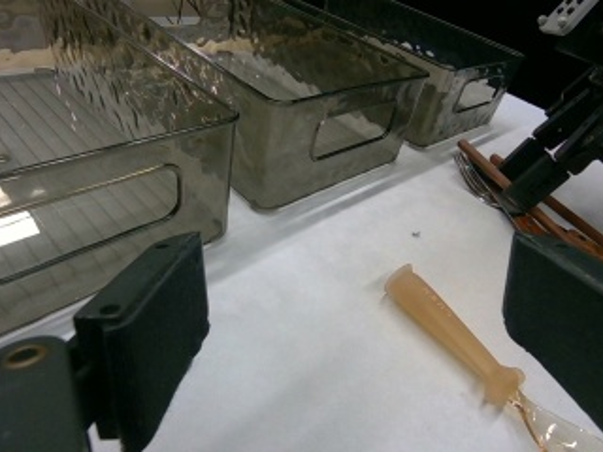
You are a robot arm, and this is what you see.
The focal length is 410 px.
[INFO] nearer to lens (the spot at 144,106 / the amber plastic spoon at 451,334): The amber plastic spoon at 451,334.
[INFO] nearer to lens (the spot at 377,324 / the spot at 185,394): The spot at 185,394.
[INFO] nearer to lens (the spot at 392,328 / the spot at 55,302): The spot at 55,302.
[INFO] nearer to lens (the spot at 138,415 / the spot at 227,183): The spot at 138,415.
